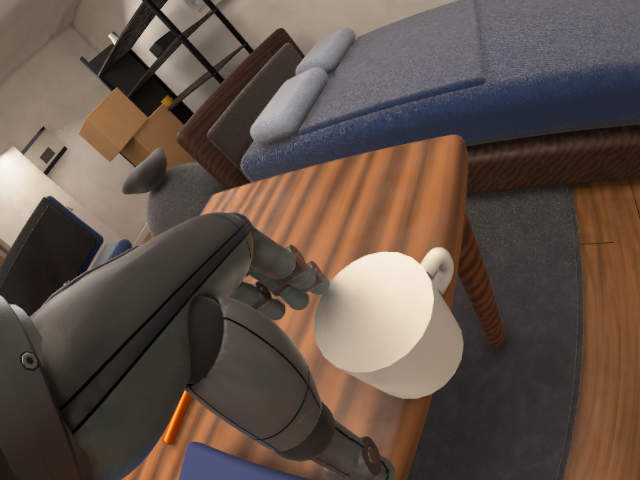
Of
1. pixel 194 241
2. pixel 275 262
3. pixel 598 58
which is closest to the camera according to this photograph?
pixel 194 241

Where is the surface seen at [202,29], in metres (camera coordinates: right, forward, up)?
(-1.123, 2.557, 2.011)

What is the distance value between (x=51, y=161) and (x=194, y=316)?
13.033 feet

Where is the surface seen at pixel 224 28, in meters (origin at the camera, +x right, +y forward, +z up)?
(-0.878, 2.503, 1.944)

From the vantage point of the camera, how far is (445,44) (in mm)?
1179

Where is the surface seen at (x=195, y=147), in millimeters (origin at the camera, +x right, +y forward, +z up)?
(-651, 1590, 484)

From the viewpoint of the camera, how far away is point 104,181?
3.264 m

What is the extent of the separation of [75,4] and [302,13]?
2839mm

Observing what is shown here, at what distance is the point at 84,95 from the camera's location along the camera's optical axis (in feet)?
9.809

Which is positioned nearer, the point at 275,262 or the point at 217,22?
the point at 275,262

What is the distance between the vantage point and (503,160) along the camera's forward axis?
1026 mm

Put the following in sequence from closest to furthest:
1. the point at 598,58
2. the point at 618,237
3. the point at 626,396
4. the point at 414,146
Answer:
the point at 414,146
the point at 626,396
the point at 598,58
the point at 618,237

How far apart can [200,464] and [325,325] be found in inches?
7.80

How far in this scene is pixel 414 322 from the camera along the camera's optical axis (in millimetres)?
189

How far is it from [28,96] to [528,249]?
15.053ft

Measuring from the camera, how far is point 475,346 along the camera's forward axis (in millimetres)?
914

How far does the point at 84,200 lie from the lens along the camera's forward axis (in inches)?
120.83

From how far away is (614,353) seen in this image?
0.638 metres

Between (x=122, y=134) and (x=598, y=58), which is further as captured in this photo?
(x=122, y=134)

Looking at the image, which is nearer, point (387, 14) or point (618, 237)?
point (618, 237)

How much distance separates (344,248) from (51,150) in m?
3.853

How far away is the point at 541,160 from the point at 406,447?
1.102 m

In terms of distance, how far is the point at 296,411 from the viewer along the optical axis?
9.2 cm
